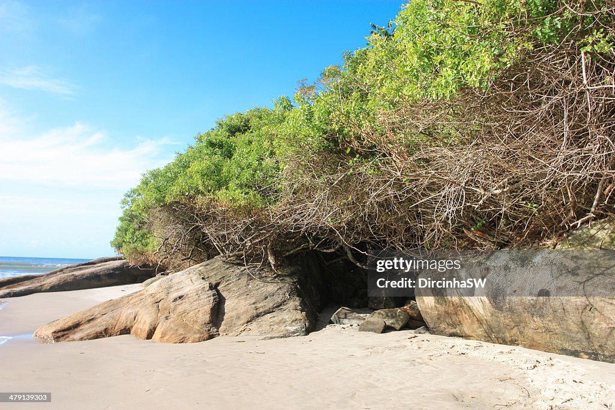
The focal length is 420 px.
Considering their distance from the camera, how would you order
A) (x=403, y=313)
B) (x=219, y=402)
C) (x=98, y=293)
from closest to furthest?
(x=219, y=402) → (x=403, y=313) → (x=98, y=293)

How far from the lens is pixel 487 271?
295 inches

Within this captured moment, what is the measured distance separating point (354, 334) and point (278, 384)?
3.24 meters

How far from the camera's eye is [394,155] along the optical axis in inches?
299

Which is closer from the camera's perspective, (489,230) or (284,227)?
(489,230)

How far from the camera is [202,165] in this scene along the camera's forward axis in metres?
10.9

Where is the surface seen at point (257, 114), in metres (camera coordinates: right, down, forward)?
(-1.77, -3.25, 14.87)

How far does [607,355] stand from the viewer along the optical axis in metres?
5.96

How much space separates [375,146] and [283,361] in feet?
15.0

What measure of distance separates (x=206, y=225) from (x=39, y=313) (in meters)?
6.61

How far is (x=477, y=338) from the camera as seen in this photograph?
7.54 metres

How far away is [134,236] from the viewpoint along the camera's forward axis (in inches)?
792

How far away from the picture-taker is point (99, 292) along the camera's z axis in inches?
708

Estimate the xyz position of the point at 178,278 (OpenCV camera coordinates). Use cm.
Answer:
(-317, 181, 1017)

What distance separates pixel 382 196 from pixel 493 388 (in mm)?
3787

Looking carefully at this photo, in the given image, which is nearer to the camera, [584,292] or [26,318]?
[584,292]

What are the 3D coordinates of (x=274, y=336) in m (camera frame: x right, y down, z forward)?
(-0.68, 2.73, 8.62)

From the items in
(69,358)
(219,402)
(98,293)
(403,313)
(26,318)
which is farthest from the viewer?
(98,293)

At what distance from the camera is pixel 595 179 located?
258 inches

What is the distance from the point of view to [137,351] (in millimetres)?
8000

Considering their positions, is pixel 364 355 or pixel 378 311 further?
pixel 378 311

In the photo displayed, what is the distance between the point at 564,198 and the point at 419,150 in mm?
2478

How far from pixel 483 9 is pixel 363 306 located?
7803 millimetres
